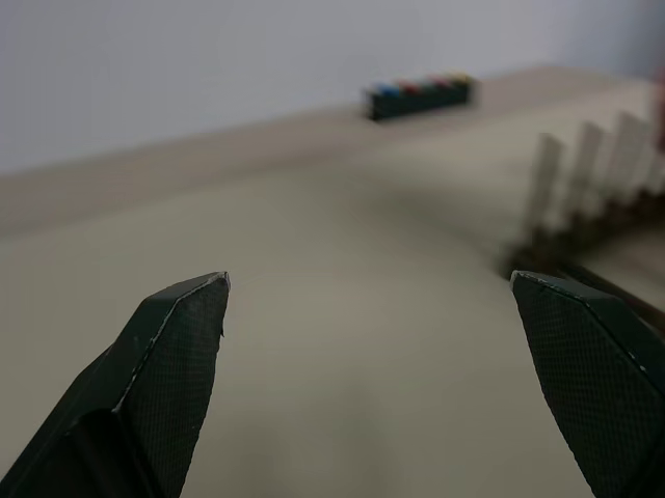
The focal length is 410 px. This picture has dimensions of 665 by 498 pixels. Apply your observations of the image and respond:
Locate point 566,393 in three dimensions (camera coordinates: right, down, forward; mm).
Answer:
(46, 28, 80)

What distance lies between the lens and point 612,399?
0.218 feet

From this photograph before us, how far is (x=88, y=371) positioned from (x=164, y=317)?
0.045ft

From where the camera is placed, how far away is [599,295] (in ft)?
0.26

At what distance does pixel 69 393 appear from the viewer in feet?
0.20

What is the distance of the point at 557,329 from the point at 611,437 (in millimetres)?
22

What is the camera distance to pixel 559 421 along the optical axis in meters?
0.08

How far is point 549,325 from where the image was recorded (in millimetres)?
88

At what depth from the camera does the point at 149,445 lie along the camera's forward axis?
6.3 centimetres

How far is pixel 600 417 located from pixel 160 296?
0.267 ft

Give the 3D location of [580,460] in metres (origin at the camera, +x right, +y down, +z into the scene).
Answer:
(0.046, 0.039, 0.076)

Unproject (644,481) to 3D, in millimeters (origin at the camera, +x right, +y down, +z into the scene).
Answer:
(48, 35, 62)

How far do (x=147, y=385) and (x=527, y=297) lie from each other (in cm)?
8.3

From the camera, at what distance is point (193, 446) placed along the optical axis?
0.261 ft

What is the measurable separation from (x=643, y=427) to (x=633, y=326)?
16mm

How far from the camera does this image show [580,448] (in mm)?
75

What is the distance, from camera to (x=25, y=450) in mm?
53
